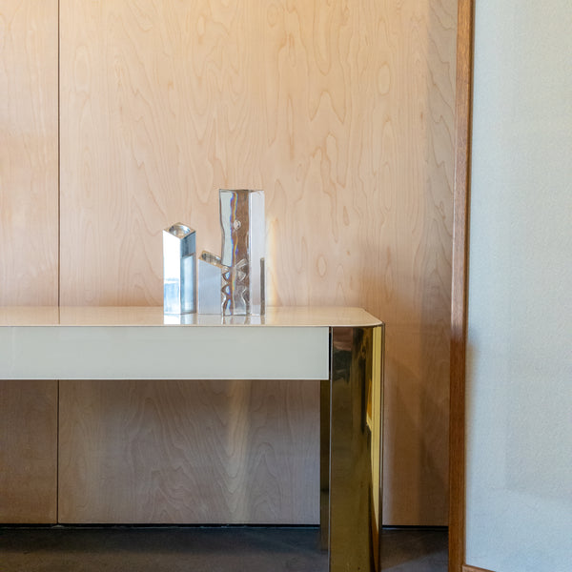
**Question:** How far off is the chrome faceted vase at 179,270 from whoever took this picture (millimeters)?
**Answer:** 2933 millimeters

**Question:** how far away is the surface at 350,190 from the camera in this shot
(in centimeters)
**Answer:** 331.9 centimeters

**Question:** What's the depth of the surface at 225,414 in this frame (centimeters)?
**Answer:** 334.2 centimeters

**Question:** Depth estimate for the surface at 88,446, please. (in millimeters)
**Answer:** 3342 millimeters

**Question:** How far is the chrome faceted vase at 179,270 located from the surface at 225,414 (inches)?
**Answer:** 24.9 inches

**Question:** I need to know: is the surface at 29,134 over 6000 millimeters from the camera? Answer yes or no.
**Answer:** no

